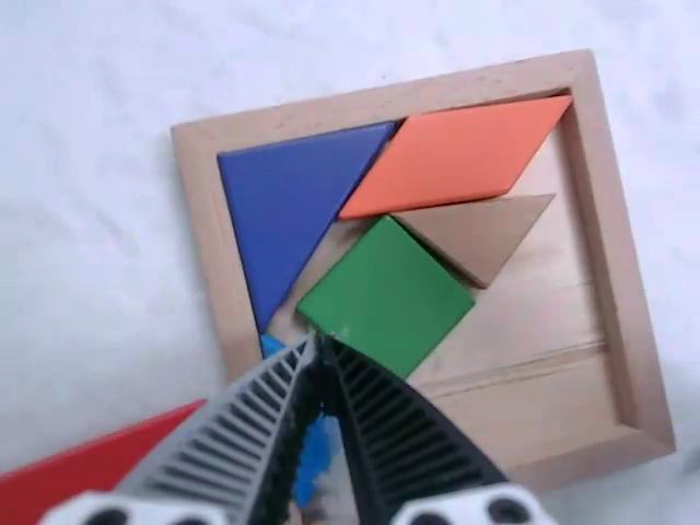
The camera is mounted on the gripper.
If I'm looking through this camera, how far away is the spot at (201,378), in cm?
It's roughly 13.9 centimetres from the lens.
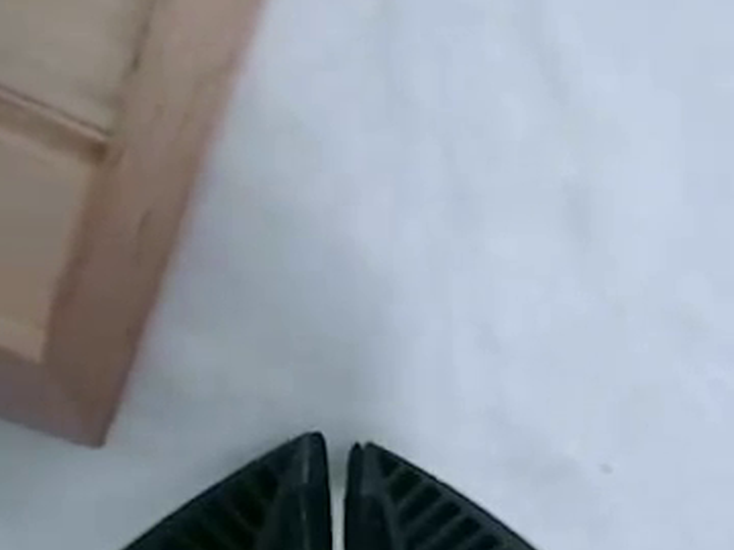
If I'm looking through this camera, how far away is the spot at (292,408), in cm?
It's roughly 12.3 centimetres from the lens.
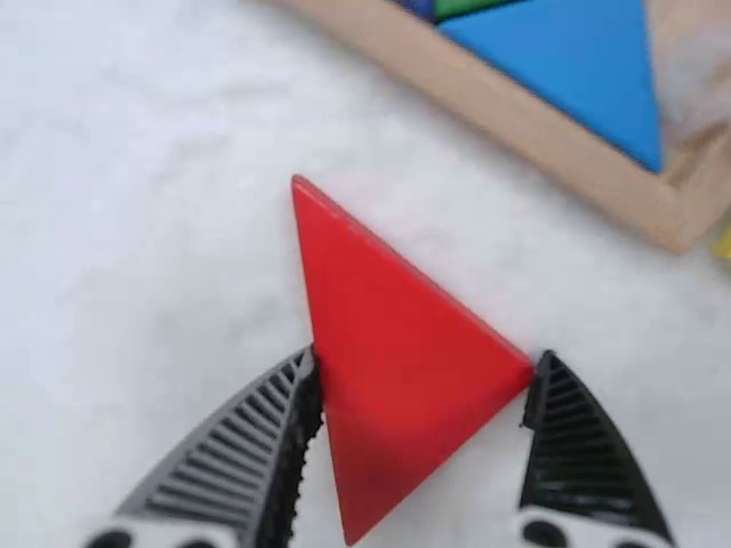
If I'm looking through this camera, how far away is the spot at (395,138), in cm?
It's roughly 10.9 centimetres from the lens.
